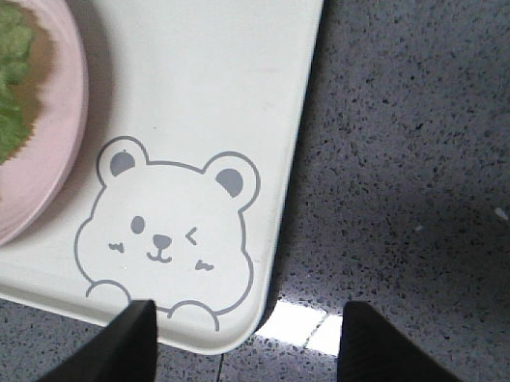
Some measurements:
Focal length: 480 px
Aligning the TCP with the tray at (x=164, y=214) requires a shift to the left.
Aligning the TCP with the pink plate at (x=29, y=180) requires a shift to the left.
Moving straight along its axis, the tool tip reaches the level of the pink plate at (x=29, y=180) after 195 mm.
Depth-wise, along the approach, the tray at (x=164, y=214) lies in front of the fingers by 163 mm.
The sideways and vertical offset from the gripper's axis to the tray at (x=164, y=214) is 49 mm to the left and 29 mm down.
